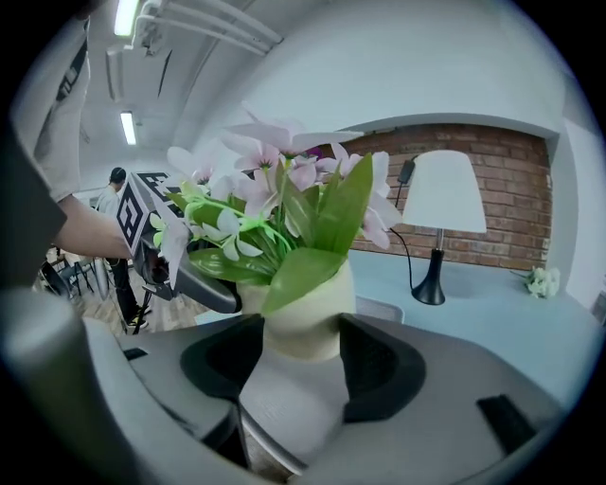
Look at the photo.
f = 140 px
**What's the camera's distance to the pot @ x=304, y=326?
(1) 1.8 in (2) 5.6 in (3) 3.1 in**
3

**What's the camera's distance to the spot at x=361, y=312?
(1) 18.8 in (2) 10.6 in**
2

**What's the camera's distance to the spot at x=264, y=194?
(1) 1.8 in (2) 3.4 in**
2

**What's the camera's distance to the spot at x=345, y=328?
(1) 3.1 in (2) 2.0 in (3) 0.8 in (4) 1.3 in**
1

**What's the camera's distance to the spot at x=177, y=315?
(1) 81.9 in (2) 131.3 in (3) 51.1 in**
3

